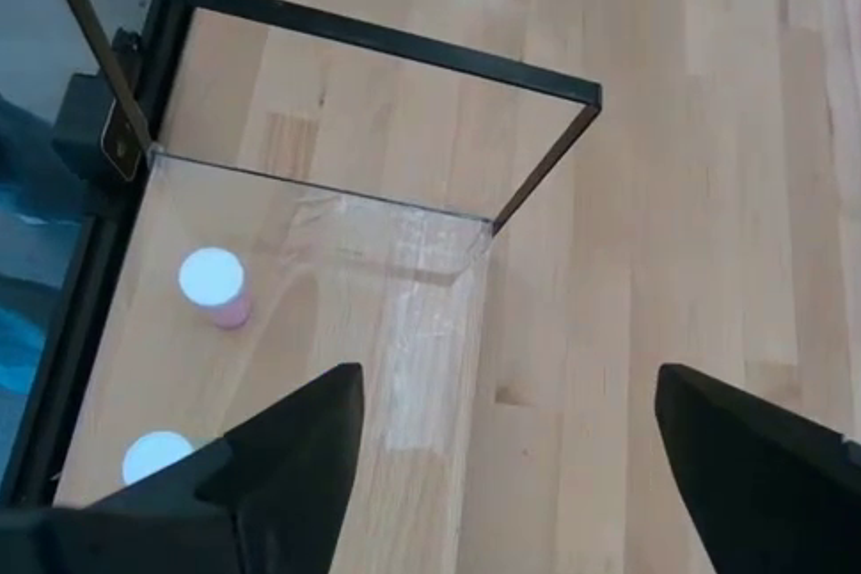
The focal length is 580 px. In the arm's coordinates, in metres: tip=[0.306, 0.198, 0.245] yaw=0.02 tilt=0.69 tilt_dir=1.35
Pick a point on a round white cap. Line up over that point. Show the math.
Round white cap: at (212, 274)
Where the gripper would land: (392, 449)
Gap right in the image: about -0.087 m
Gap up in the image: about 0.069 m
Image right, in the arm's axes = (cos(yaw), sin(yaw)) = (cos(0.02), sin(0.02)) = (1.000, 0.020)
Image up, in the arm's axes = (-sin(yaw), cos(yaw)) = (-0.020, 1.000)
Move = gap right * image right + gap up * image up = -0.087 * (1.000, 0.020) + 0.069 * (-0.020, 1.000) = (-0.088, 0.067) m
Goal = tip + move = (0.306, 0.198) + (-0.088, 0.067) = (0.218, 0.265) m
Distance to move = sqrt((-0.088)^2 + 0.067^2) = 0.111 m
Lined up already (within 0.02 m)? 0.111 >= 0.02, so no
